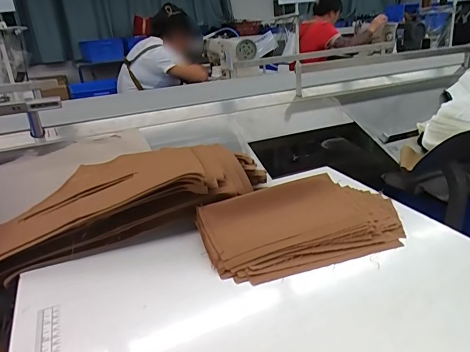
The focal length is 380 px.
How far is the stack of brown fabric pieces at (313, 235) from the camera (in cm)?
50.8
